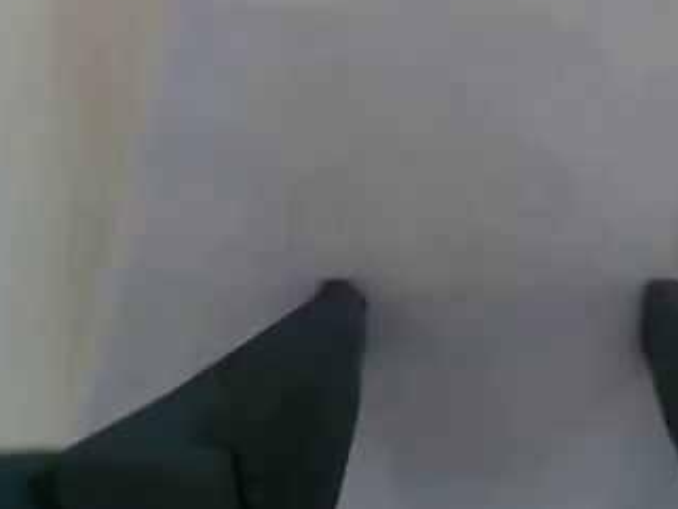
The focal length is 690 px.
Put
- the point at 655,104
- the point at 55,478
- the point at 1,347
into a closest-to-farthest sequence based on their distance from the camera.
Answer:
1. the point at 55,478
2. the point at 655,104
3. the point at 1,347

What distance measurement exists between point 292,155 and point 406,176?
0.02 metres

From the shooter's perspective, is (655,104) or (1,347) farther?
(1,347)

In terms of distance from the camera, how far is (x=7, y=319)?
0.12 meters

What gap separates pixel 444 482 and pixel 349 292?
3.6 centimetres

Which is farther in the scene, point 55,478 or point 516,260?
point 516,260

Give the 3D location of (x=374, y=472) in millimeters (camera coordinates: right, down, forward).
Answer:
(6, 35, 114)

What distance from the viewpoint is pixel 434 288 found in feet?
0.36

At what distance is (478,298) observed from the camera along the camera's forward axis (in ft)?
0.35

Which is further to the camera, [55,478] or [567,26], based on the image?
[567,26]

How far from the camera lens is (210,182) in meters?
0.11

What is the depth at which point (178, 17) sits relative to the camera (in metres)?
0.11

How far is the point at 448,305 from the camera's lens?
0.356 feet

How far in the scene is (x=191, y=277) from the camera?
0.12 m

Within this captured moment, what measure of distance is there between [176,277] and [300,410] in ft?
0.15

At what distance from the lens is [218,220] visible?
113mm

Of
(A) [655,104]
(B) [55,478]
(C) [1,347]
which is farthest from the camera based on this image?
(C) [1,347]

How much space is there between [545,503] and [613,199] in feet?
0.17

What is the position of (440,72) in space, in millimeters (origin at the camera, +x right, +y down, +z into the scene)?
(16, -28, 103)

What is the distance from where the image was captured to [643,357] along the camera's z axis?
0.10 meters

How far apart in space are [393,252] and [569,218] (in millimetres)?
28

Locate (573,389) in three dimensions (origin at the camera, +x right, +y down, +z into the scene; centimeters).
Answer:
(3.8, 2.2, 10.7)
